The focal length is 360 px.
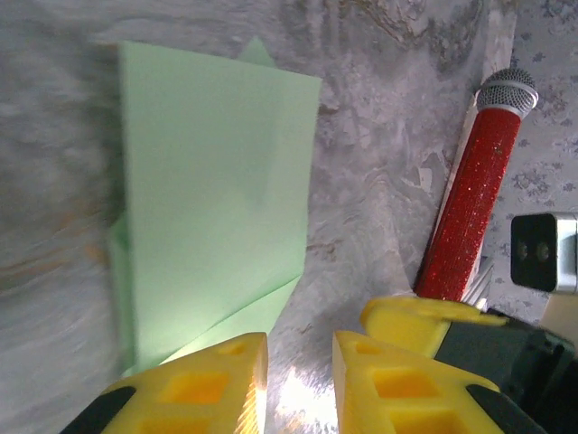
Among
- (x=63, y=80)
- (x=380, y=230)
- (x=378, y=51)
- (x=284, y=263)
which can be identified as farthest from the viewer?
(x=380, y=230)

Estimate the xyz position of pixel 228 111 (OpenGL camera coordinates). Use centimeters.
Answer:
(-2.5, 4.0, -13.4)

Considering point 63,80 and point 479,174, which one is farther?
point 479,174

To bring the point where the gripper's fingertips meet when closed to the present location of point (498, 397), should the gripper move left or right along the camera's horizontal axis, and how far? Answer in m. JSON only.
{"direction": "right", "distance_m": 0.033}

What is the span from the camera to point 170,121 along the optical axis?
11.8 cm

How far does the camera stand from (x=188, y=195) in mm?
129

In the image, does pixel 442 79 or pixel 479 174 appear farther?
pixel 479 174

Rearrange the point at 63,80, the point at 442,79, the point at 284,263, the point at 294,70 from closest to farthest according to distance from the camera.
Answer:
the point at 63,80 → the point at 294,70 → the point at 284,263 → the point at 442,79

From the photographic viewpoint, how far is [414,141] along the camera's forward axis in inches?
10.58

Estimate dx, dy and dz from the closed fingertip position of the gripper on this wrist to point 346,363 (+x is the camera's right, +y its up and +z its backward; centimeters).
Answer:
(0.9, 0.6, 2.2)

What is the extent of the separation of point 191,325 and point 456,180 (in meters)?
0.285

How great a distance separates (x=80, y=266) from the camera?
10.8cm

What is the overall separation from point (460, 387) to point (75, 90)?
11.7cm

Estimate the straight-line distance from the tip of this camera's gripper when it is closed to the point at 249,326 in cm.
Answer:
8.3

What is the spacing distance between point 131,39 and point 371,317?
0.155m

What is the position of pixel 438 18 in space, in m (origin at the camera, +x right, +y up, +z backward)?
(0.106, 0.145, -0.256)

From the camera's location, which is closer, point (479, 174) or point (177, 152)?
point (177, 152)

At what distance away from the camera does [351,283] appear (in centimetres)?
23.9

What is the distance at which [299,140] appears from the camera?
169 mm

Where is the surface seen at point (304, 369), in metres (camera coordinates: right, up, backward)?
(0.007, -0.094, -0.218)

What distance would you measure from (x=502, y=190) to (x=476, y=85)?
271mm

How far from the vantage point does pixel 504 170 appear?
32.3 centimetres

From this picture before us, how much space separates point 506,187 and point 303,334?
489mm

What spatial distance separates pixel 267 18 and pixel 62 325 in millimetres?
133

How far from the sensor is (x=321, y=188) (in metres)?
0.191

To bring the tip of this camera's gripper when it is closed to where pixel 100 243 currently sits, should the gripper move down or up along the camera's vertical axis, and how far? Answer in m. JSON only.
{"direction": "up", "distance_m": 0.027}

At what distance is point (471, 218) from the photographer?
31.6cm
